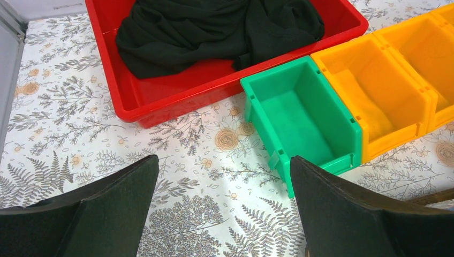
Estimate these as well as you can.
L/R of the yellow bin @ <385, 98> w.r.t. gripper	right
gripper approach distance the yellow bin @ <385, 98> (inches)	8
